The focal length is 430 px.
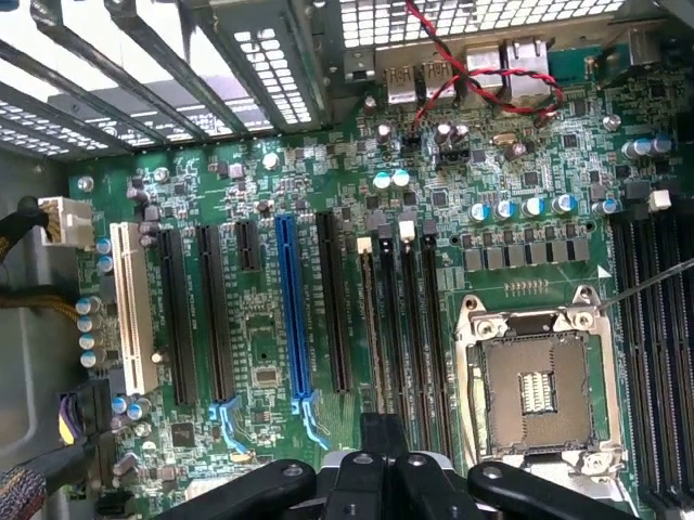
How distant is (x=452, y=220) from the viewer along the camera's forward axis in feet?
0.704

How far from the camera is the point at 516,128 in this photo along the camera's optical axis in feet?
0.697

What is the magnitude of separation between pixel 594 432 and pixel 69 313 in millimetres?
273

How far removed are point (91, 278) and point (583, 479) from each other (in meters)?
0.269

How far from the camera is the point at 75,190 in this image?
22.6 centimetres

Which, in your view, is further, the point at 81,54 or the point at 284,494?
the point at 81,54

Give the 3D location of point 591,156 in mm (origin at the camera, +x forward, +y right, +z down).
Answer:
(210, 122, -54)

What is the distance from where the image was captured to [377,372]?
0.215 metres

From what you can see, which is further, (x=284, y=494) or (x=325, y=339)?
(x=325, y=339)

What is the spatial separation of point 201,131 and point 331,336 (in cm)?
11.9

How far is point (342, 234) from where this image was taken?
0.218 metres

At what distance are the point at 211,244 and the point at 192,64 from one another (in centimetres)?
9.2

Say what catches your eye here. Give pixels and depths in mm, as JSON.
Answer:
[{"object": "empty cpu socket", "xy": [537, 390], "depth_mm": 211}]

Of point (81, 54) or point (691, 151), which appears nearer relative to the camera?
point (81, 54)

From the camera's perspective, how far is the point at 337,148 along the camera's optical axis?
0.218 metres

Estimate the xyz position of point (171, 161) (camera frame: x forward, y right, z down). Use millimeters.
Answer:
(223, -91, -54)

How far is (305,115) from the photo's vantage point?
0.197m

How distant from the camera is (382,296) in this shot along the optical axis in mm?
214
